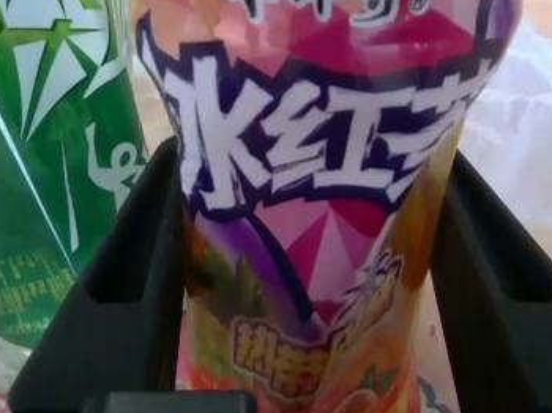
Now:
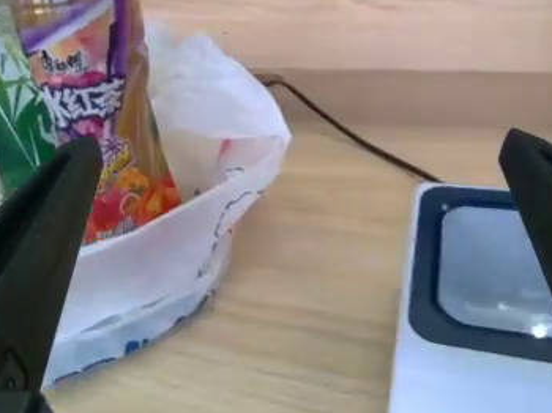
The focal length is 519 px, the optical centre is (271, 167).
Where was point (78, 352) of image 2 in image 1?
out of view
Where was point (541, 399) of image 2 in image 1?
out of view
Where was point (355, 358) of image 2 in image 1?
out of view
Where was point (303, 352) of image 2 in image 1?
out of view
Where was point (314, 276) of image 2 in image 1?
out of view
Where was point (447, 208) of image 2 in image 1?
out of view
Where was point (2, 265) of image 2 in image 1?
on the gripper
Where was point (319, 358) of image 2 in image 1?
out of view
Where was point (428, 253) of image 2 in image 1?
out of view
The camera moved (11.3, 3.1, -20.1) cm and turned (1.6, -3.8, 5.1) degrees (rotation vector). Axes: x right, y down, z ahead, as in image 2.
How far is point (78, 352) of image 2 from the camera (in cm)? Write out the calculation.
In image 1: out of view, so can't triangulate
Depth by eye ≈ 25.6 cm
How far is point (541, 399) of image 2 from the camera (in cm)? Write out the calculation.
In image 1: out of view, so can't triangulate
Depth by eye ≈ 17.6 cm
